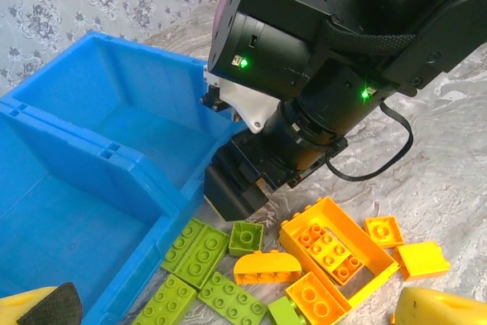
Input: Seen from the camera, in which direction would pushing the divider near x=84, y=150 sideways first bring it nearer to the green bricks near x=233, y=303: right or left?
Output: right
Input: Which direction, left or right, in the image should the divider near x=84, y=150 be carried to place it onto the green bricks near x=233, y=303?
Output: right
